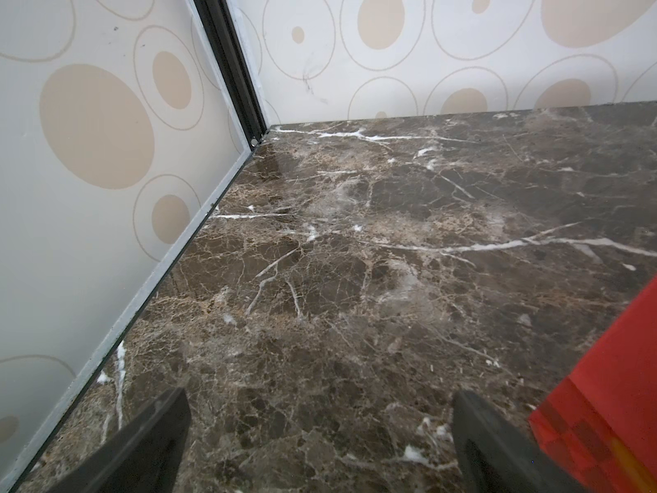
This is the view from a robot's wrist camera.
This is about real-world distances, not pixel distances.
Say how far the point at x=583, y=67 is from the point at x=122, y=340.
0.548 meters
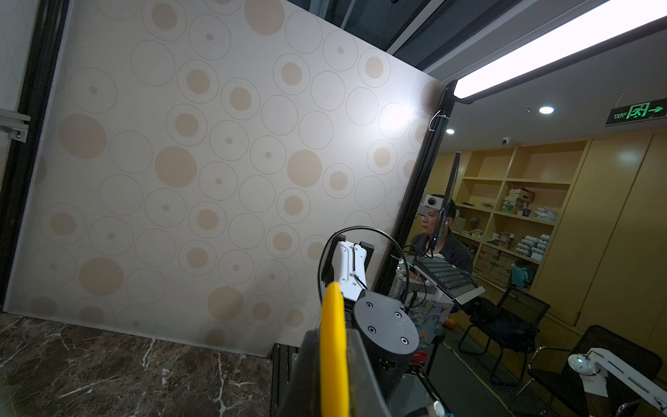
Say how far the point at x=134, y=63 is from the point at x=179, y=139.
0.197 meters
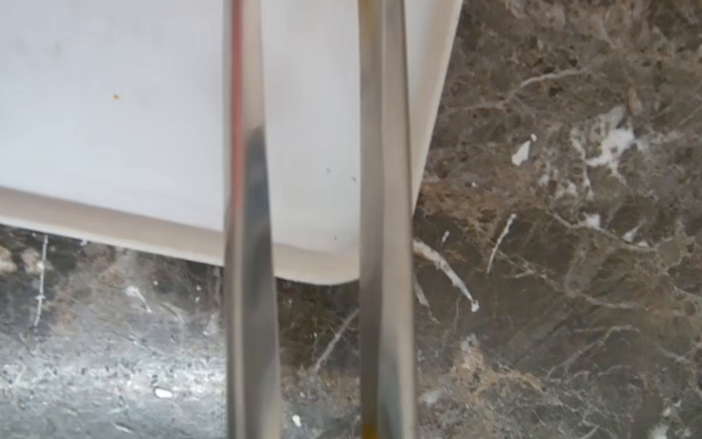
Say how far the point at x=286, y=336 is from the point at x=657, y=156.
0.192 meters
